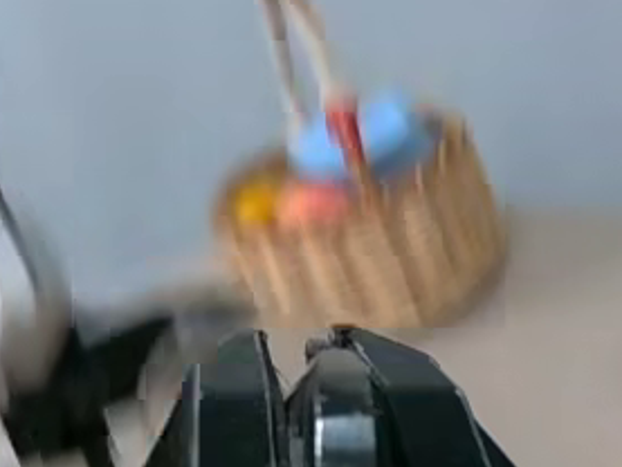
The surface at 367,277 to the surface at 337,214, how far?
1.7in
Where along the depth axis is the surface at 367,277, counting from the camera?
22.6in
What's the camera depth reading for the surface at 10,389?
11.1in
Taking depth into account, what's the distance between the surface at 337,124 and the surface at 10,389?
12.8in
Quick check: how far is the surface at 425,286 from the surface at 479,234?
2.1in
What's the camera depth reading for the surface at 337,214?
22.4in
